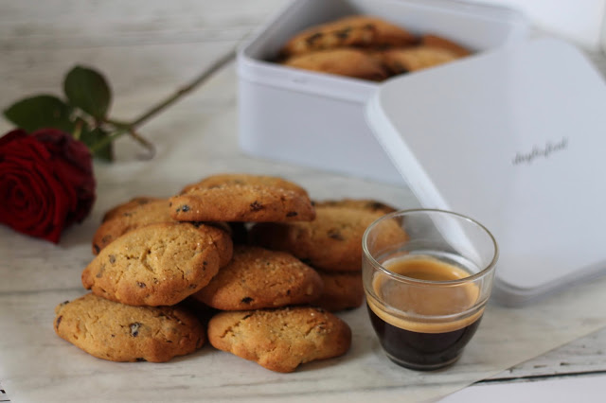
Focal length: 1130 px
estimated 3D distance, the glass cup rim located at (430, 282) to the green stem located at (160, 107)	330 mm
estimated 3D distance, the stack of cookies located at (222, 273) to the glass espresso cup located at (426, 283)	101 mm
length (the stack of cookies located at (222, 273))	147 mm
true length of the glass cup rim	63 mm
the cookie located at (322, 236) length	80 mm
